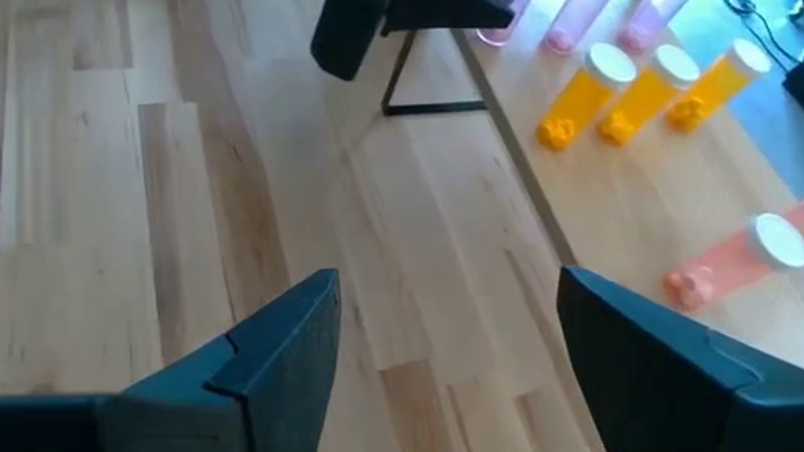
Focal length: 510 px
The lateral correction needed for the white round cap at (781, 241) is to the right.
Measured from the camera, the white round cap at (781, 241) is 22.8 cm away.
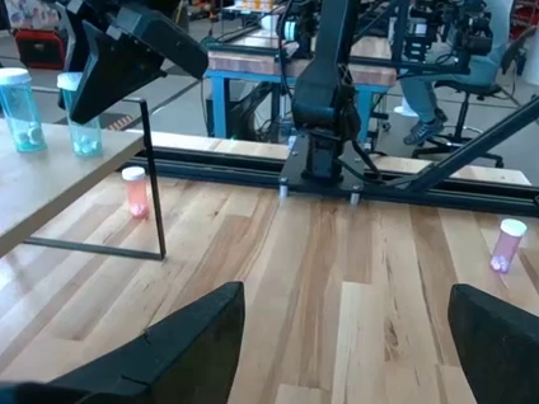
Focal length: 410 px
The lateral correction needed for the pink bottle at (511, 229) is to the right.
Measured from the camera, the white cap at (5, 76) is 31.5 cm away.
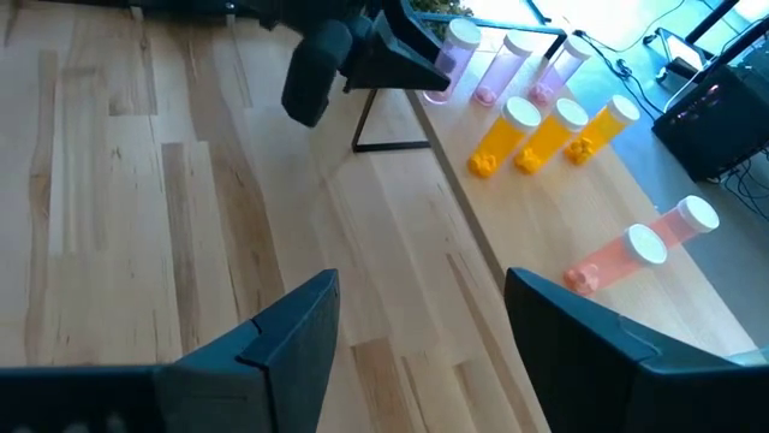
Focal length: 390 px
The lateral correction needed for the pink bottle at (637, 251) is to the right.
Measured from the camera, the pink bottle at (637, 251) is 23.4 cm away.
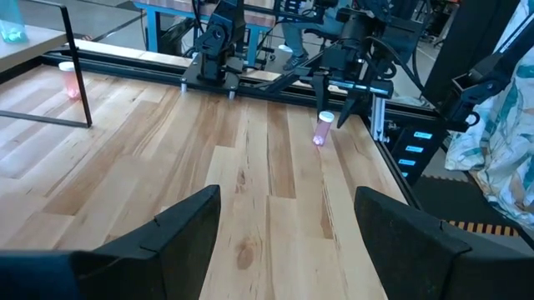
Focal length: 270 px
The lateral correction needed for the pink bottle at (325, 121) is to the right.
Measured from the camera, the pink bottle at (325, 121) is 49.1 cm away.
